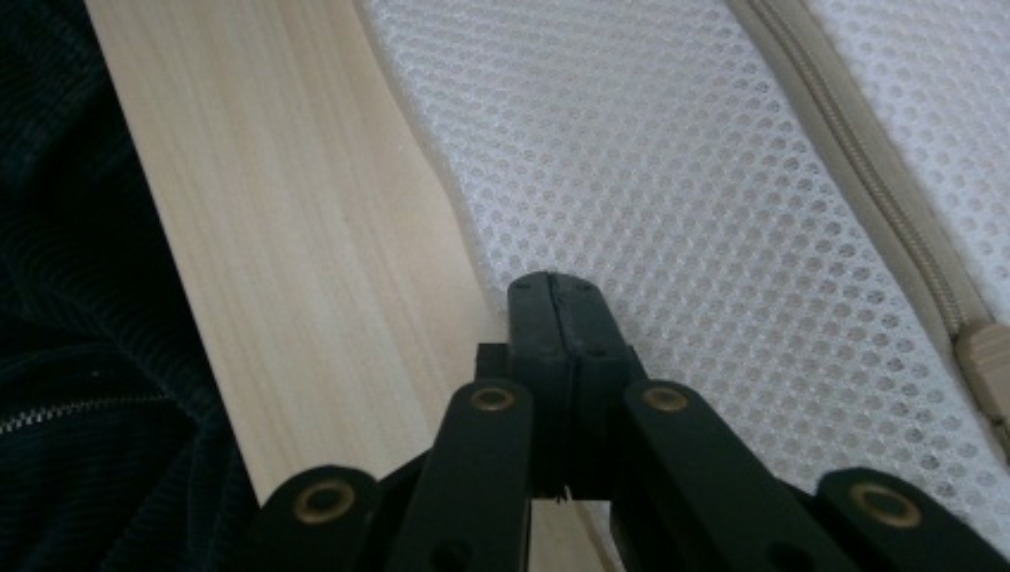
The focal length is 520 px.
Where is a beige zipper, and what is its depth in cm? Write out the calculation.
Position in the image: (861, 144)
Endpoints: (869, 233), (926, 198)
Size in pixels = √((926 - 869)² + (233 - 198)²) = 67 px
Physical size ≈ 1.4 cm
Depth = focal length × physical size / size in pixels = 520 × 1.4 / 67 = 10.9 cm
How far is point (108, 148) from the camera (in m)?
0.175
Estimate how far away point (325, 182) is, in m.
0.128
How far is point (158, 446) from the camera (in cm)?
17.1
